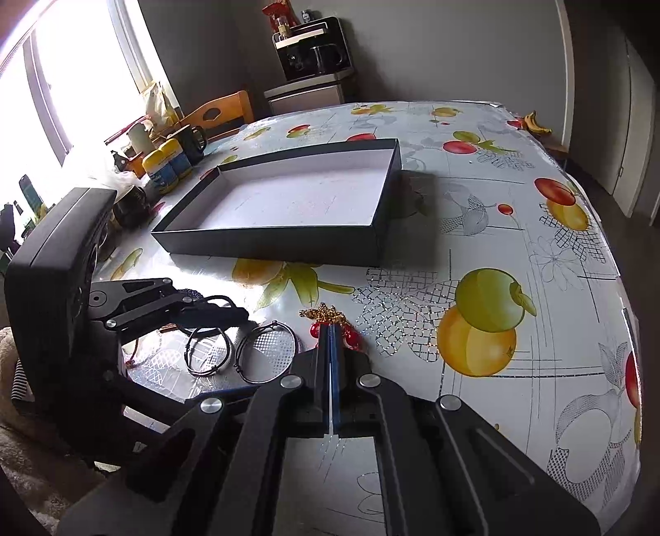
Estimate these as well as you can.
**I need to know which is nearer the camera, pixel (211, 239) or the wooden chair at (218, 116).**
pixel (211, 239)

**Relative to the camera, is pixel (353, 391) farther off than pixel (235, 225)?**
nope

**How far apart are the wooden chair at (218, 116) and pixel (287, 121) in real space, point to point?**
405 mm

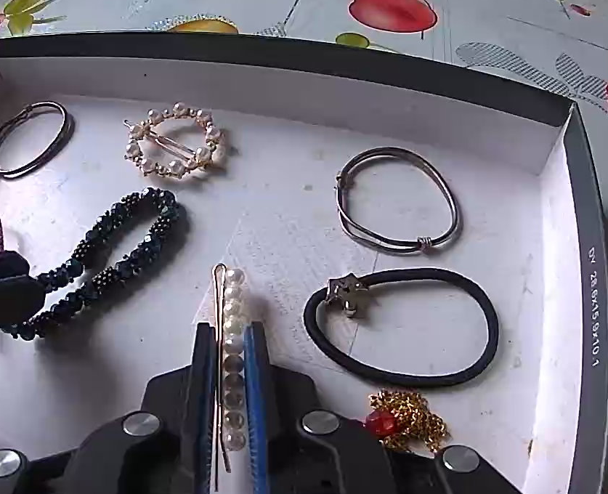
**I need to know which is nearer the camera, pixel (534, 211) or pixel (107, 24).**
pixel (534, 211)

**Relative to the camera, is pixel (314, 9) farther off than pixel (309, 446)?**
yep

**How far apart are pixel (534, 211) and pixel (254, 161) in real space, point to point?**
115 mm

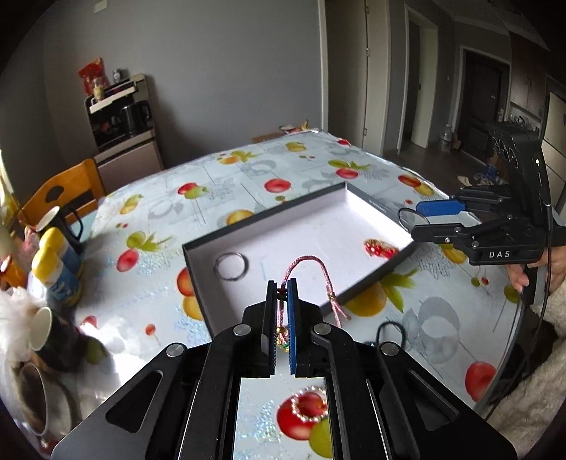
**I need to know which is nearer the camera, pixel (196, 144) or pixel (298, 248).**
pixel (298, 248)

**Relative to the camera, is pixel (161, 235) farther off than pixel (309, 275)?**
yep

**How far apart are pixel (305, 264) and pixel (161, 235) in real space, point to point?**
266 mm

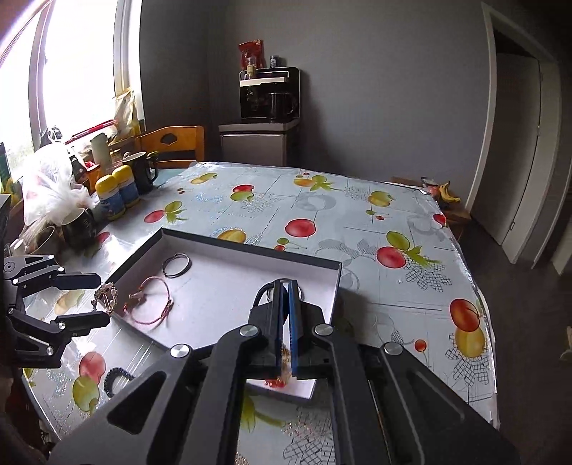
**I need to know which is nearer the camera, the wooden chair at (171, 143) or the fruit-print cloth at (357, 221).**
the fruit-print cloth

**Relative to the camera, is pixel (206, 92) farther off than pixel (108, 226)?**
yep

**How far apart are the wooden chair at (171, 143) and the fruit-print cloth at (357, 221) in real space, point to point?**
830 mm

